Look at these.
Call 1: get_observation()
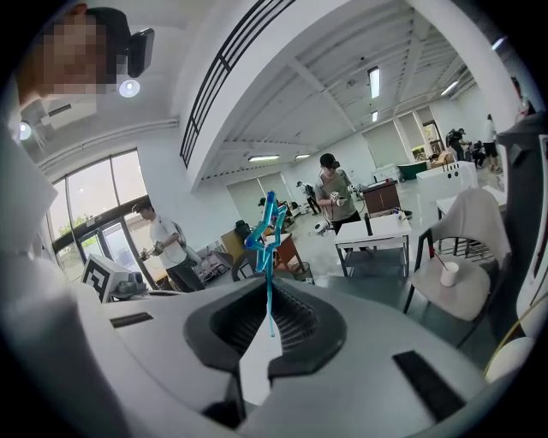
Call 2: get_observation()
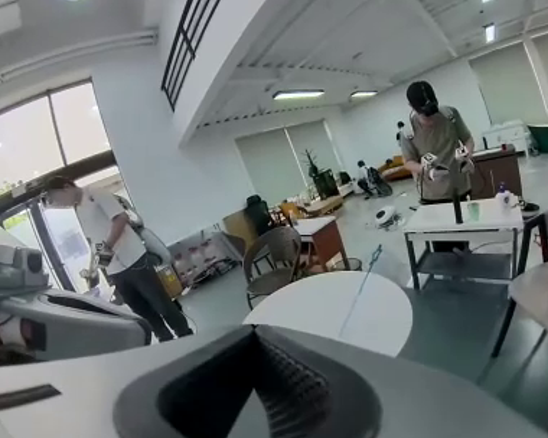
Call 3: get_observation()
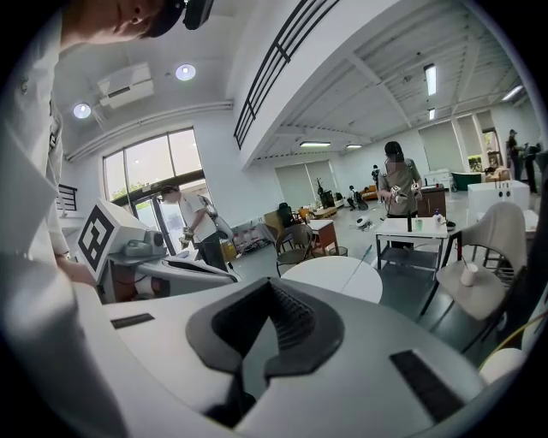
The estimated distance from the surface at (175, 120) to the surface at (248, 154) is 2.93 m.
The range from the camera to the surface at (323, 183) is 5.62 m.
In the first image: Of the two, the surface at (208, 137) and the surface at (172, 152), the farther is the surface at (172, 152).
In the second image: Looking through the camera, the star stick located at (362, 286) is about 0.66 m away.
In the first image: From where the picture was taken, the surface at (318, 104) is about 2.20 m away.
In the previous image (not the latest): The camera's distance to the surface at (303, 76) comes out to 3.47 m.
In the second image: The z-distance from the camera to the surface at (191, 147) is 4.14 m.
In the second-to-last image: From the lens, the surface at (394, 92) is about 4.86 m away.
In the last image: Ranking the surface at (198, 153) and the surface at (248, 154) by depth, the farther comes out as the surface at (198, 153).
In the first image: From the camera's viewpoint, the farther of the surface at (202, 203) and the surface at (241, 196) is the surface at (241, 196).
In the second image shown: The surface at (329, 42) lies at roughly 2.63 m from the camera.
